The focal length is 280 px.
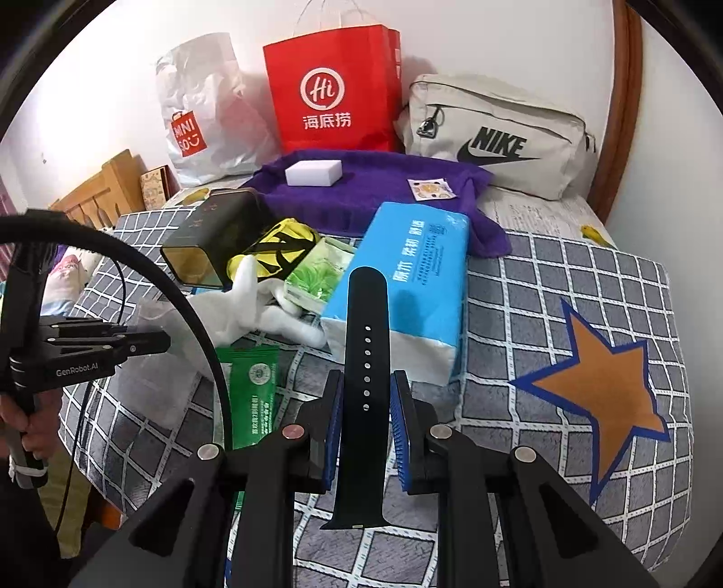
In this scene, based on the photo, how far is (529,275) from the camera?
0.861 ft

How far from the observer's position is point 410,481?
63mm

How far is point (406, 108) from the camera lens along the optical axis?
0.427 m

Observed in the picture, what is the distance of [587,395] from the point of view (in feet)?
0.552

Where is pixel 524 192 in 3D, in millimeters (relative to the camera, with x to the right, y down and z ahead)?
(280, -204, 406)

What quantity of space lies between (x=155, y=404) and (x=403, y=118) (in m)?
0.552

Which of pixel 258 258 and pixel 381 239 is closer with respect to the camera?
pixel 381 239

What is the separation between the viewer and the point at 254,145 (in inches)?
18.03

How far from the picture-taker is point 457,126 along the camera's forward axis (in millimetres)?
365

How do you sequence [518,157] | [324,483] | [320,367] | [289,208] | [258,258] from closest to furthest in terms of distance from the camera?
[324,483]
[320,367]
[258,258]
[289,208]
[518,157]

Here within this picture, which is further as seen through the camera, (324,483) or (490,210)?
(490,210)

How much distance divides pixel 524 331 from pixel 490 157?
1.025ft

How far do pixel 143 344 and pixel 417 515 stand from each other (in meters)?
0.223

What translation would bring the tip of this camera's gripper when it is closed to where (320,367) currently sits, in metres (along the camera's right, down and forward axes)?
(-0.037, 0.009, 0.079)

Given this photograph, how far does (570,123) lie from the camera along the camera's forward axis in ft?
1.010

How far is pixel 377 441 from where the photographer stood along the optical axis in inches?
4.00

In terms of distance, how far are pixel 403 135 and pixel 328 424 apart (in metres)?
0.508

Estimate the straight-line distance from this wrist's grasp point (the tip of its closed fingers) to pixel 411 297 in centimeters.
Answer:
6.9

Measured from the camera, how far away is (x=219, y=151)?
0.427 meters

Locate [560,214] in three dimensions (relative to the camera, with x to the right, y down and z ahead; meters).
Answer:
(0.318, -0.154, 0.358)

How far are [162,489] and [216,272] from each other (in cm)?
25.5

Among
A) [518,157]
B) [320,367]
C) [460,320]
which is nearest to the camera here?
[460,320]

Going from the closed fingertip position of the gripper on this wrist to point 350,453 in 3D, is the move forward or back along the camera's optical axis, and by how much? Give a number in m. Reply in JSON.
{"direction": "back", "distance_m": 0.031}

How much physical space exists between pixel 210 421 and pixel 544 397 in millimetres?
261

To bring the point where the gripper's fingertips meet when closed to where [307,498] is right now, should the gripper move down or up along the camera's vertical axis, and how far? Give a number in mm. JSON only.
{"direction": "down", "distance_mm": 87}

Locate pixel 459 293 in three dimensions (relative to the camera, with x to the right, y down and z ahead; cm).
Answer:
(6.2, -1.0, 17.9)

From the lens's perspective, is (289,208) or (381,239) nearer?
(381,239)
